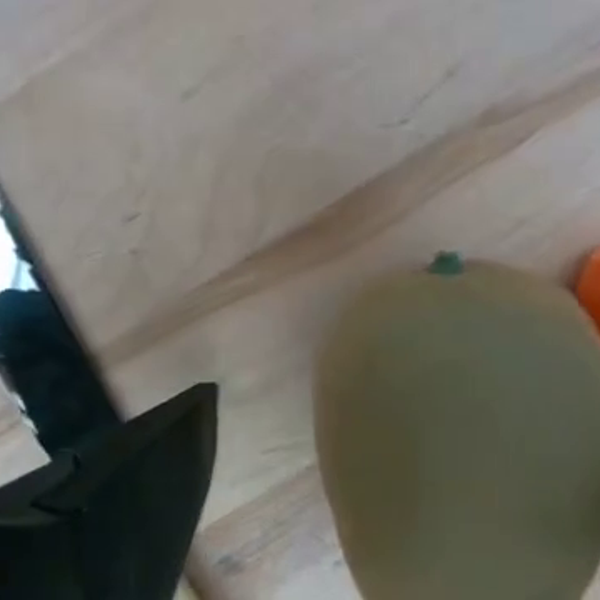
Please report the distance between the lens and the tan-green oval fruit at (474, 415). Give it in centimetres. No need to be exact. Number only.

8

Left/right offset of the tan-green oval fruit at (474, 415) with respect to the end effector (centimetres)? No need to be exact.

right: 1

